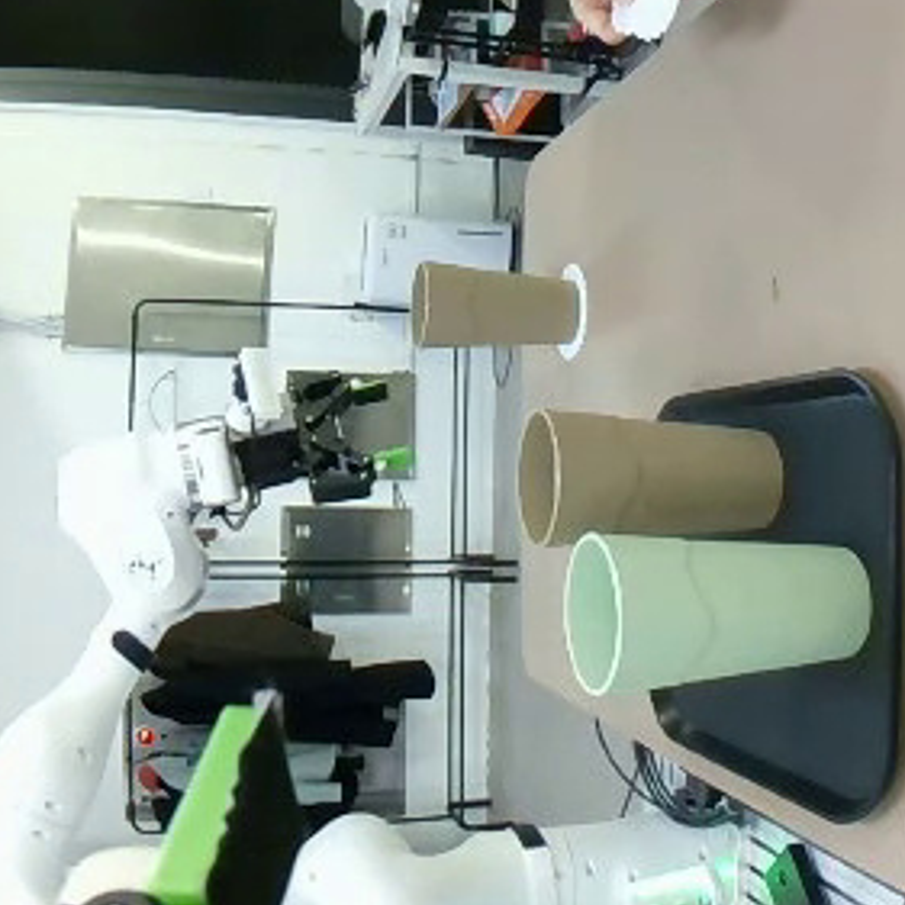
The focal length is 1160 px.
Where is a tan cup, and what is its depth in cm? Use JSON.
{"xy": [594, 471], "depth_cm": 68.3}
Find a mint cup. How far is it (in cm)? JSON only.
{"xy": [658, 610], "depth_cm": 58.1}
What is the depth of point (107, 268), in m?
4.383
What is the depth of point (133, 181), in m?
4.438
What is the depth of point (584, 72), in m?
3.368
